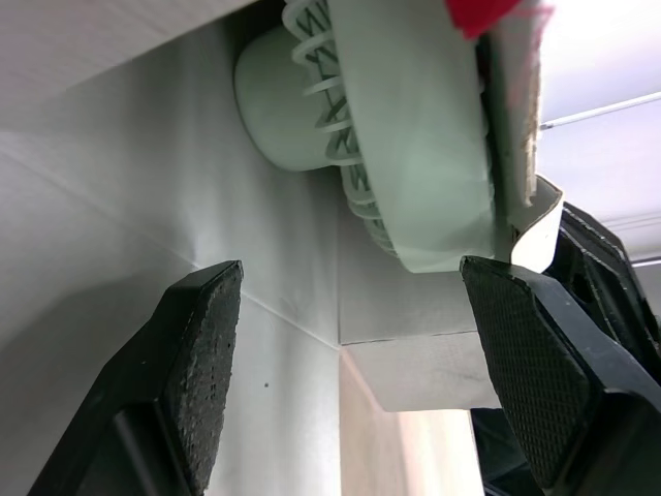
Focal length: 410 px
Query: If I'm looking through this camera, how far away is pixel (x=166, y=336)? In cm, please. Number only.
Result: 6.7
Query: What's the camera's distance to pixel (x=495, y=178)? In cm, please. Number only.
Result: 8.4
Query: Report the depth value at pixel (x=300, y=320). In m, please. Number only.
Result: 0.153
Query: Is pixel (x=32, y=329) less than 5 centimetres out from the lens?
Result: No.
